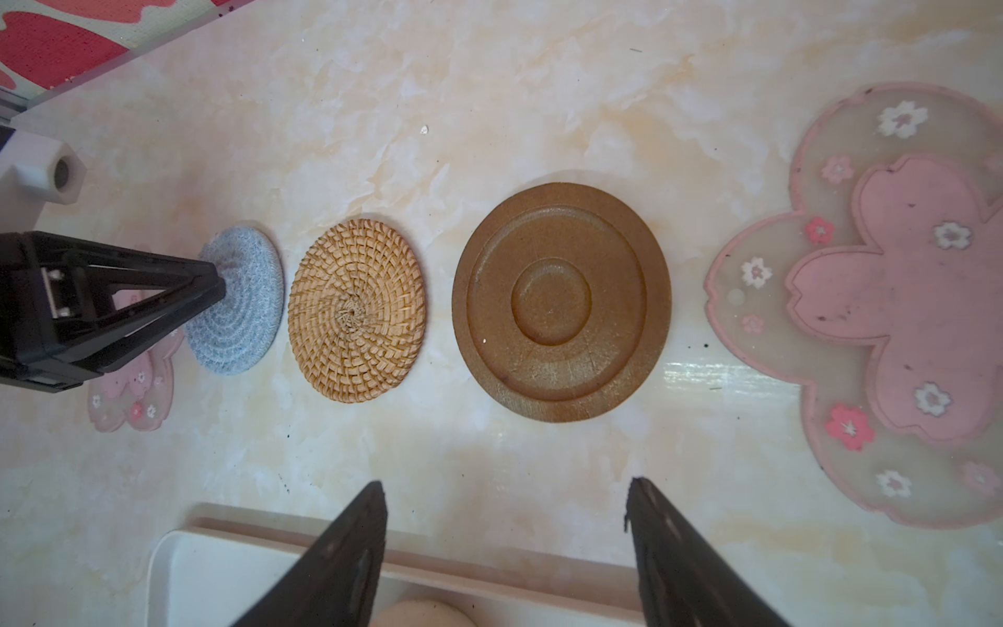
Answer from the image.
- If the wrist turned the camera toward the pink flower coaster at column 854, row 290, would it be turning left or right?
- right
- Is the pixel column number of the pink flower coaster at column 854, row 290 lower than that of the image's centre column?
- no
